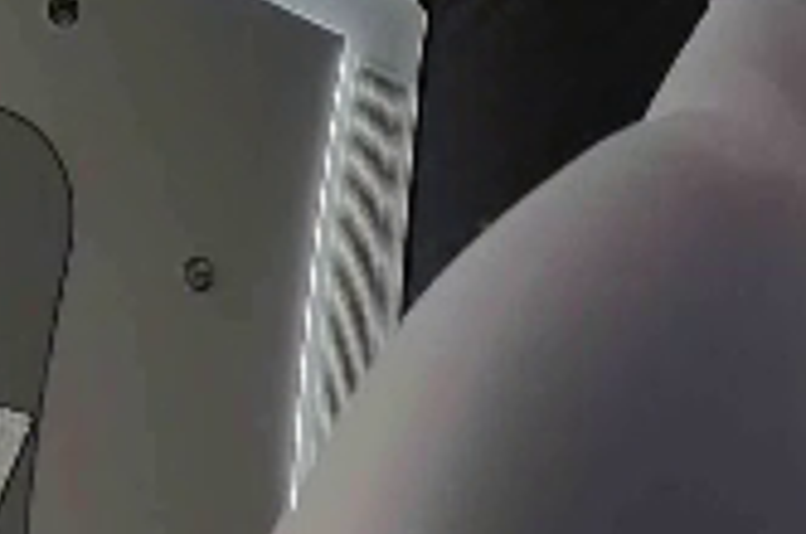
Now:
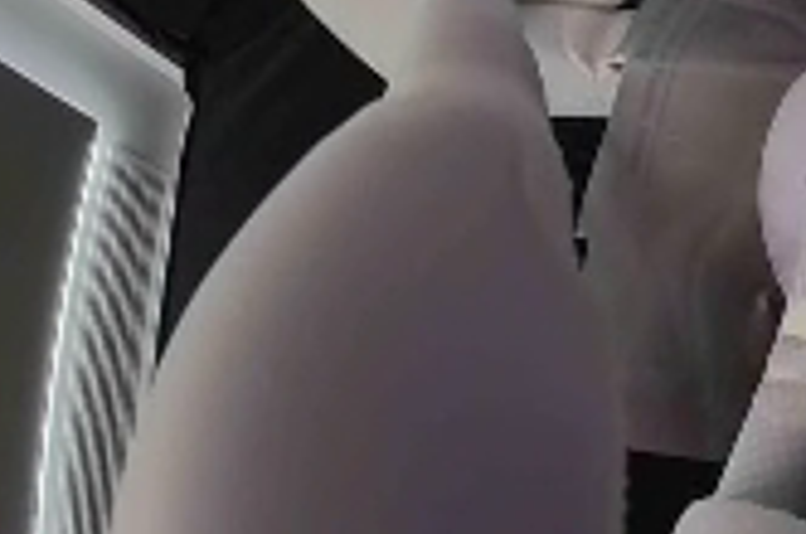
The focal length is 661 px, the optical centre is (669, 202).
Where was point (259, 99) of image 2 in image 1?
[485, 4]
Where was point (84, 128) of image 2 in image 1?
[332, 42]
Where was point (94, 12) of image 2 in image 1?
out of view
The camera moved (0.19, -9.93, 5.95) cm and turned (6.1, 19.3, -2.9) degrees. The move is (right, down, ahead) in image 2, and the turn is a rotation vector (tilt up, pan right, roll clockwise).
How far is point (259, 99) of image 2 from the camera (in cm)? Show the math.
Match in image 1: (485, 4)
Lens distortion: too large to triangulate
Depth ≈ 123.5 cm
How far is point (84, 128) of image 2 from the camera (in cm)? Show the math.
Match in image 1: (332, 42)
Lens distortion: too large to triangulate
Depth ≈ 114.8 cm
